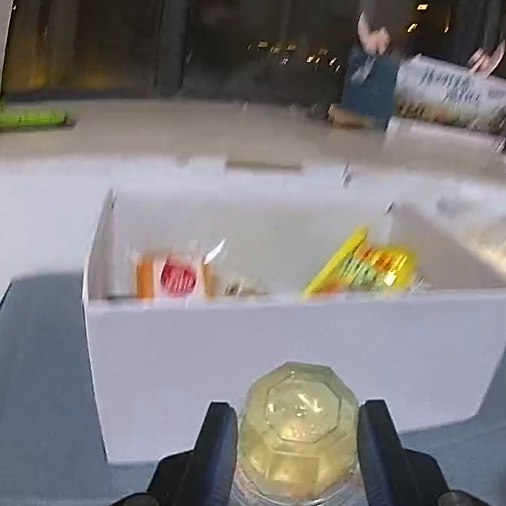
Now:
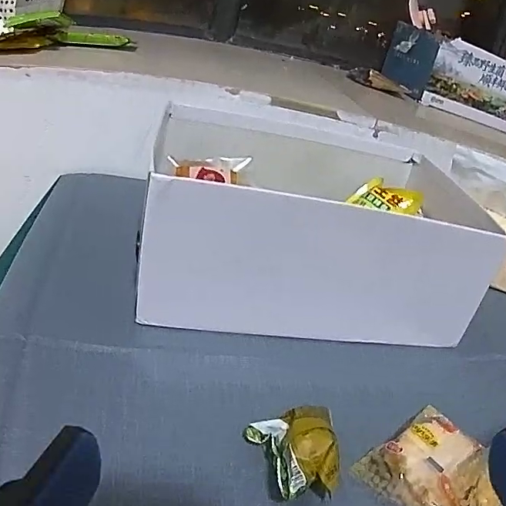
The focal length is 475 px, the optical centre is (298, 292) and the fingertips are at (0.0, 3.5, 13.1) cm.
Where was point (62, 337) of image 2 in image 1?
[28, 494]
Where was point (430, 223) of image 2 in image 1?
[428, 301]
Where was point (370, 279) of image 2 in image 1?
[369, 375]
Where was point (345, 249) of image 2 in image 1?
[332, 351]
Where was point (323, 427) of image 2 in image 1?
out of view
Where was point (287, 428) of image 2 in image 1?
out of view
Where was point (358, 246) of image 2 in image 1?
[348, 339]
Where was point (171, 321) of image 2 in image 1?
[145, 457]
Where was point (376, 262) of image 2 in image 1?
[373, 356]
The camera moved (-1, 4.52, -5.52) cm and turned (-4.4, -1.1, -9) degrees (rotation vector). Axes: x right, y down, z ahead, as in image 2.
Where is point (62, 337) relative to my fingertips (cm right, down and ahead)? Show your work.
Match in image 1: (28, 494)
Lens distortion: too large to triangulate
Depth by eye ≈ 30.2 cm
Right of the camera ≈ -16.5 cm
Down from the camera ≈ 3.2 cm
Offset = (right, down, depth) - fingertips = (-16.5, 3.2, 30.2) - (0.0, 3.5, 13.1) = (-16.5, -0.3, 17.1) cm
Between the fingers? no
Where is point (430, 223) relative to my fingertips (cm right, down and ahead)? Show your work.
Match in image 1: (428, 301)
Lens distortion: small
Without the rotation = (428, 301) rotated by (4.4, 1.1, 9) degrees = (438, 286)
Disparity in y = 286 - 223 = 63 px
Pixels from centre = 286 - 292 = -6 px
Depth = (focal length · move down - pixels from centre · move ahead) / disparity = (475 · 4.52 - (-6) · (-5.52)) / 63 = (2147 - 33.12) / 63 = 2113.88 / 63 = 33.6 cm
Right of the camera ≈ 9.7 cm
Down from the camera ≈ -5.0 cm
Offset = (right, down, depth) - fingertips = (9.7, -5.0, 33.6) - (0.0, 3.5, 13.1) = (9.7, -8.5, 20.5) cm
Between the fingers? no
